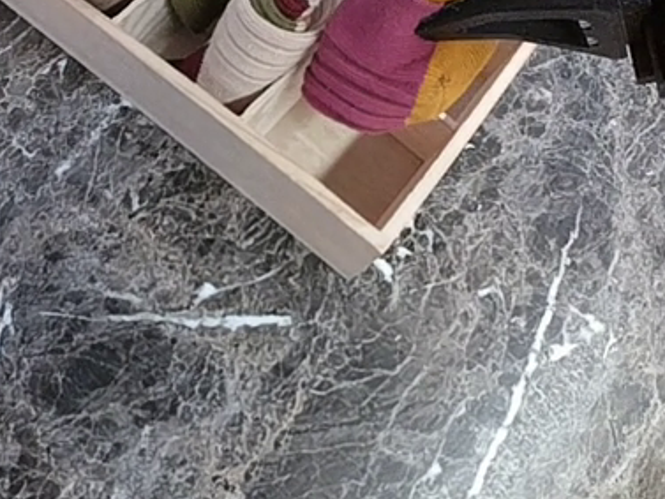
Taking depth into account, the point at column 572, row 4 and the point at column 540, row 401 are 21.1 centimetres apart.
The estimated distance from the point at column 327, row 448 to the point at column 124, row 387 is 9.7 centimetres.
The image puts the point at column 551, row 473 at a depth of 29.4 centimetres.
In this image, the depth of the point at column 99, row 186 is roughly 27.6 centimetres.
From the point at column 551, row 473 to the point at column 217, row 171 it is 23.2 centimetres.
